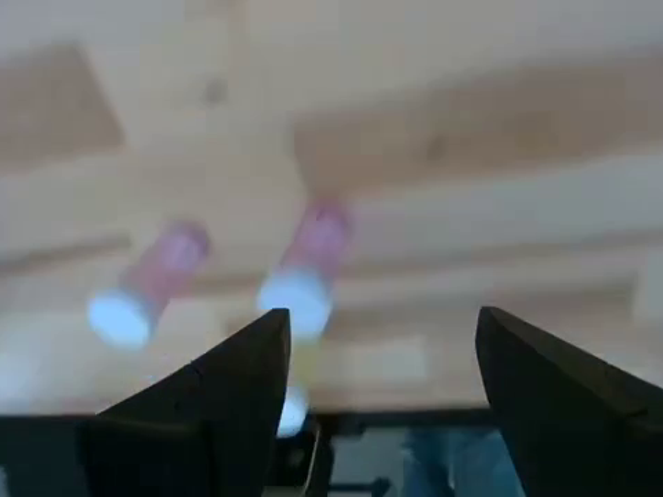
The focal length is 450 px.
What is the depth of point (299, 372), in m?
0.270
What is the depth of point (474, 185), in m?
0.185
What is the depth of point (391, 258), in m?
0.213
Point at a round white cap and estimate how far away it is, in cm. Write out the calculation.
Pixel: (119, 315)
Edges: (98, 296), (146, 344)
Span in the image = √((146 - 98)² + (344 - 296)²) = 68 px
Actual span ≈ 2.6 cm
Depth = focal length × actual span / span in the image = 450 × 2.6 / 68 = 17.2 cm
